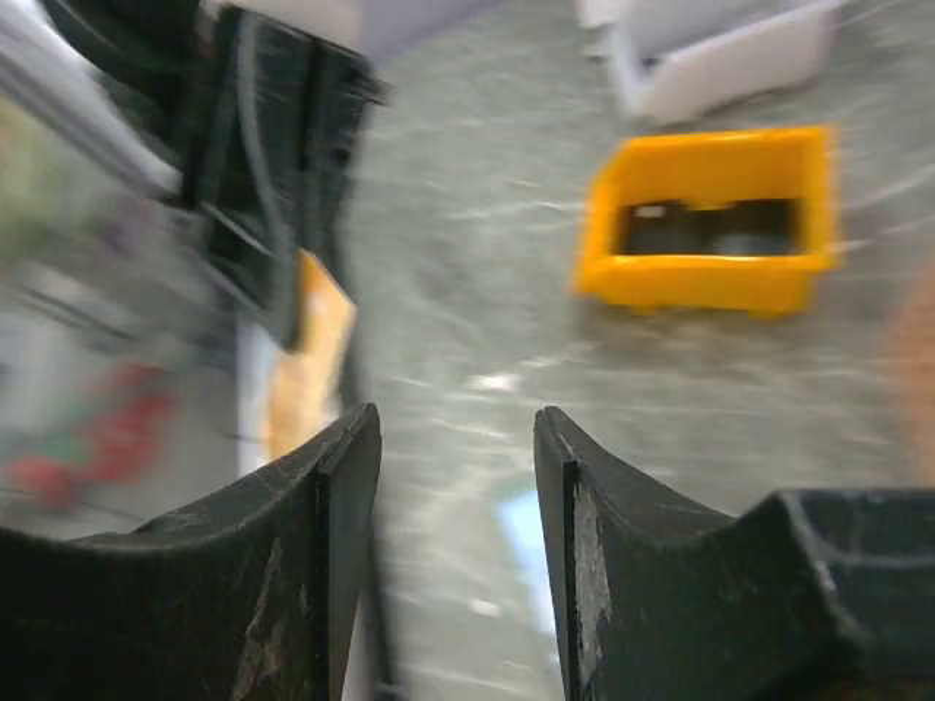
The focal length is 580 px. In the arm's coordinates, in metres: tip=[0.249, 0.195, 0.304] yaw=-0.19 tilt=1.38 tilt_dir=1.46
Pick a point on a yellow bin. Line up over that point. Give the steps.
Yellow bin: at (709, 171)
Going straight down, the gripper lands at: (638, 558)
Error right in the picture ≈ 0.096 m
Error up in the picture ≈ 0.281 m
Picture right, in the arm's axes = (cos(yaw), sin(yaw)) = (cos(-0.19), sin(-0.19)) = (0.982, -0.189)
Picture up, in the arm's axes = (-sin(yaw), cos(yaw)) = (0.189, 0.982)
Move = error right · picture right + error up · picture up = 0.096 · (0.982, -0.189) + 0.281 · (0.189, 0.982) = (0.147, 0.258) m
New position = tip + move = (0.249, 0.195) + (0.147, 0.258) = (0.396, 0.453) m
Distance to move = √(0.147² + 0.258²) = 0.297 m
Lined up before the move (within 0.02 m)? 0.297 ≥ 0.02, so no
